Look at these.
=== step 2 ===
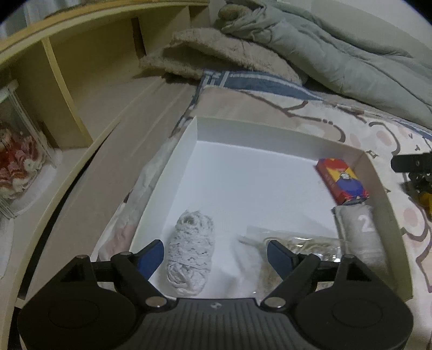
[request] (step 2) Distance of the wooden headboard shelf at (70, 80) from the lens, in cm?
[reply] 43.5 cm.
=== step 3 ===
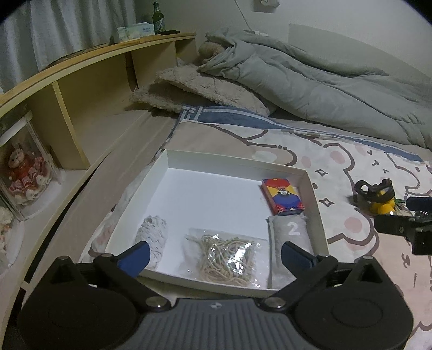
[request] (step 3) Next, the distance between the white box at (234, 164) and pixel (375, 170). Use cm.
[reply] 42.5 cm.
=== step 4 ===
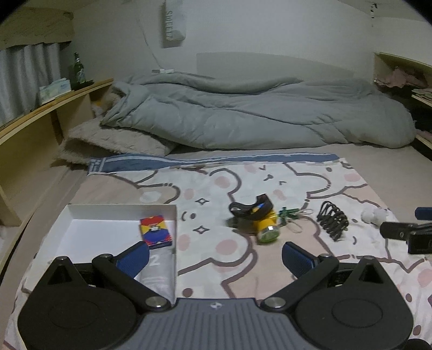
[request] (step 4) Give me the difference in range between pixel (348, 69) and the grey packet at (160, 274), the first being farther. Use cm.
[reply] 70.6 cm.
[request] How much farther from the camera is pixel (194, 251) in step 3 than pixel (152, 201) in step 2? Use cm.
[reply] 10.0 cm.
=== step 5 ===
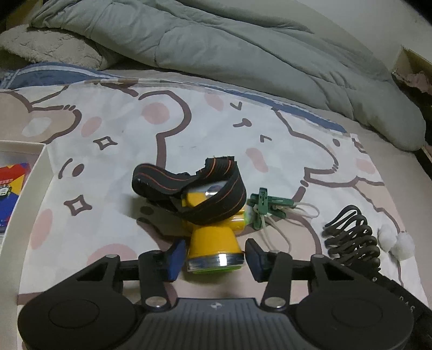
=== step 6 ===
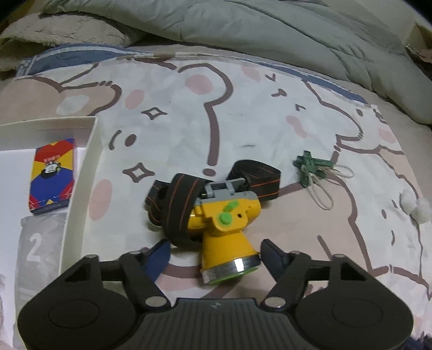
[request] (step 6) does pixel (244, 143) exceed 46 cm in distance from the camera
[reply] No.
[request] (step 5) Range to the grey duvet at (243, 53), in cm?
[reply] 44.8 cm.
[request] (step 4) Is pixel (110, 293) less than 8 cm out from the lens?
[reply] Yes.
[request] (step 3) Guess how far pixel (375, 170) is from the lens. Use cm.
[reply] 45.2 cm.
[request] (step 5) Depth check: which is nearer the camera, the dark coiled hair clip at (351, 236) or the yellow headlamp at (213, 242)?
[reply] The yellow headlamp.
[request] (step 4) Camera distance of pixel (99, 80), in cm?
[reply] 103.3 cm.
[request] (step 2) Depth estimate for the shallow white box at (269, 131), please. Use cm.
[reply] 31.6 cm.
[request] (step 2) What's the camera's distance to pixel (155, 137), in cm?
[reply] 39.1 cm.
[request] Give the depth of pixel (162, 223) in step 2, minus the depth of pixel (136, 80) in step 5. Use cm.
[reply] -6.0 cm.
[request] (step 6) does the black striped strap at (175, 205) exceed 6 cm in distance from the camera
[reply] Yes.
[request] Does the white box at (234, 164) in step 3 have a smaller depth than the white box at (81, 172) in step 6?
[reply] No.
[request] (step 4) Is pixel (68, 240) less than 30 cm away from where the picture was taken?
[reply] No.
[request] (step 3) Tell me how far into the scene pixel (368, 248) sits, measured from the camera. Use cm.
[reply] 30.2 cm.
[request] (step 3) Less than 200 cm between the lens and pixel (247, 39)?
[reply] Yes.
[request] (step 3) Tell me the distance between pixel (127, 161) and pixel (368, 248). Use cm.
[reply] 60.7 cm.
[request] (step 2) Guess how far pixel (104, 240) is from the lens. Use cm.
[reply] 21.9 cm.
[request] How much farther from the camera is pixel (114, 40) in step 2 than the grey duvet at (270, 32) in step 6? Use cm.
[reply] 14.1 cm.
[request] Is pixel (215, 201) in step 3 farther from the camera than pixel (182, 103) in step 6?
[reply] Yes.
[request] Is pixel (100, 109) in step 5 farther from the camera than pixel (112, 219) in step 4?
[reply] No.
